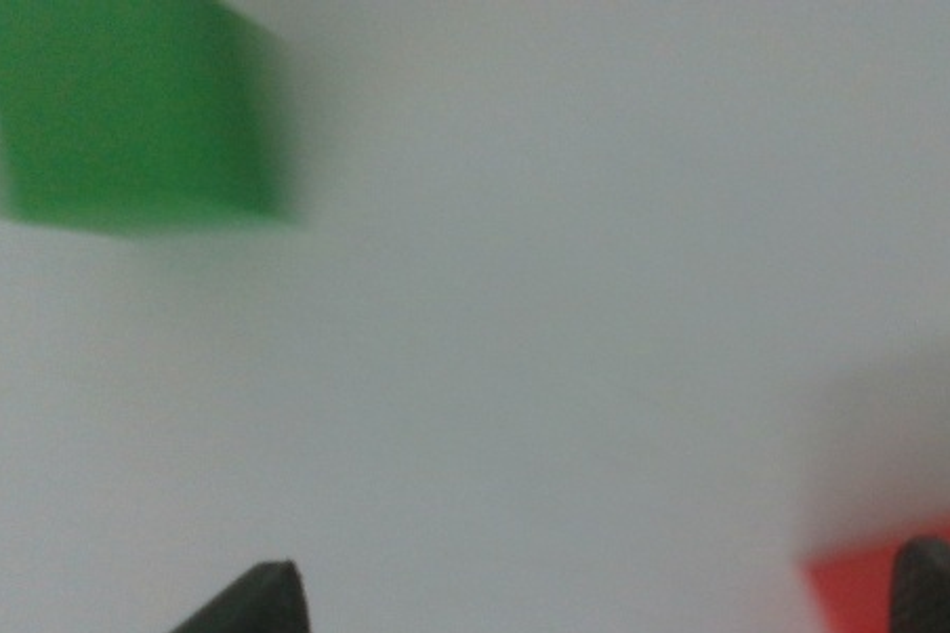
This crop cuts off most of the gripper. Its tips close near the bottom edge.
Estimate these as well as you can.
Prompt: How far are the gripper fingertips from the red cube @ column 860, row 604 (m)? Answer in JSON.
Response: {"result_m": 0.133}

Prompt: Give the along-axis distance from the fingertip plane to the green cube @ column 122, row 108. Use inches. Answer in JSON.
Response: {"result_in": 4.3}

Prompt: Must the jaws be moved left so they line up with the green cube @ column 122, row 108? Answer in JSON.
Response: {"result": true}

